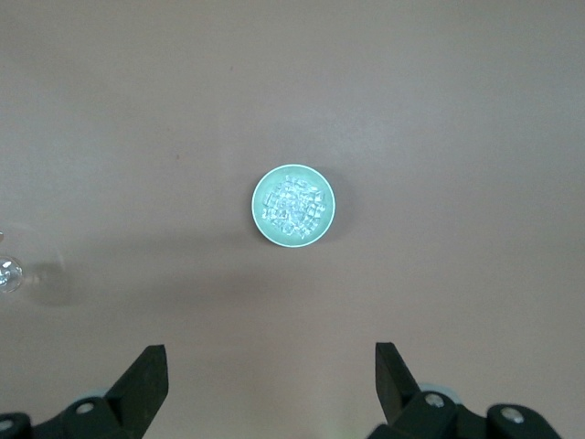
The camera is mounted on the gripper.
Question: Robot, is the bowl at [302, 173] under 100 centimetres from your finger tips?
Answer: Yes

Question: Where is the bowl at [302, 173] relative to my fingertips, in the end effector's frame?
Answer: Right by 2.7 centimetres / up by 8.9 centimetres / forward by 43.7 centimetres

